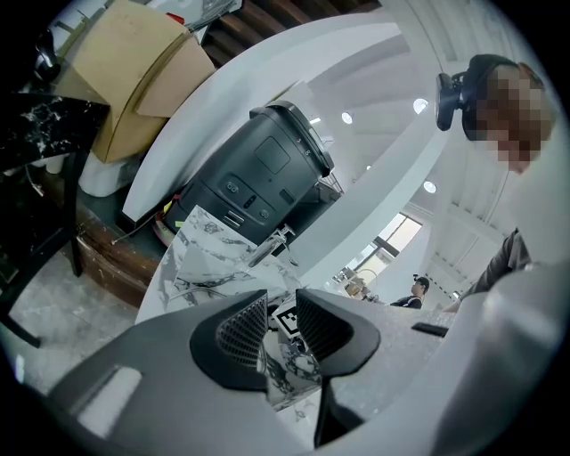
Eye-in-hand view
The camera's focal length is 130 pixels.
### what is distance of point 384,253 to the camera
Measure in centimeters.
approximately 450.2 cm

### Range to point 332,190? Measure in centimeters.
approximately 108.8 cm

### What's the camera depth reading for point 250,226? Measure in centimeters.
approximately 79.3 cm

### Tell me which of point 323,330 and point 303,332 sits nearer to the lens.
point 323,330

